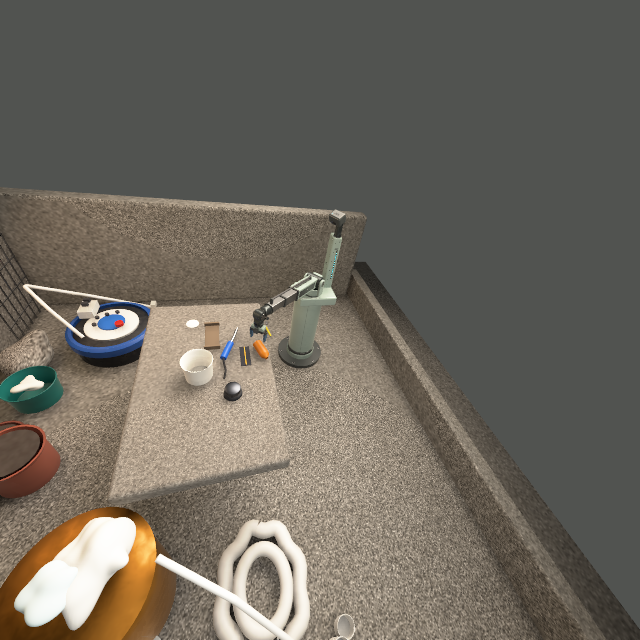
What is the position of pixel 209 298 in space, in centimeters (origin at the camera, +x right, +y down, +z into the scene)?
(-140.0, -27.2, 357.3)

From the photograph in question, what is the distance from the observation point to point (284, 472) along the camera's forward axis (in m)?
2.214

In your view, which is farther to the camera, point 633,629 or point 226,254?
point 226,254

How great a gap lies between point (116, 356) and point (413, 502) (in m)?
2.836

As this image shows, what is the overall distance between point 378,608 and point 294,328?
2.103 meters

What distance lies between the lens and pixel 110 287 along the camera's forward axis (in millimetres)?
3128

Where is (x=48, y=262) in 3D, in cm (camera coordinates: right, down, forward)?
(-268.5, -56.9, 279.0)

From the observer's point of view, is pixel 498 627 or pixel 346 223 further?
pixel 346 223

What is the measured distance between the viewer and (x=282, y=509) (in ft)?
6.644

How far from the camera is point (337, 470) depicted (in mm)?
2293

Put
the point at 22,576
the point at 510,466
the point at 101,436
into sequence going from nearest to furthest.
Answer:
the point at 22,576
the point at 101,436
the point at 510,466

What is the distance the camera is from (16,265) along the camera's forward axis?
8.833 ft

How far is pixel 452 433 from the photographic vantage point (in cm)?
235.3

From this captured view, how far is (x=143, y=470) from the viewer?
4.531ft

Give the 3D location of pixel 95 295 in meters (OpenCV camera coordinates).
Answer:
(-2.269, -0.248, 2.851)

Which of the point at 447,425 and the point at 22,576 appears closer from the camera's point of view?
the point at 22,576

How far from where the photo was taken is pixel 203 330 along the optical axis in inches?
84.29

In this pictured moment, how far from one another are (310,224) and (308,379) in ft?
5.790

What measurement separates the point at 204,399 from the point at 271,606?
1267 mm

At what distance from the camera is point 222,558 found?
1.707 meters

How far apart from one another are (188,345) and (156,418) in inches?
22.27

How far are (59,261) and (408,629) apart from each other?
4.111m

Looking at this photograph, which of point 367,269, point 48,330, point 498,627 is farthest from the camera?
point 367,269
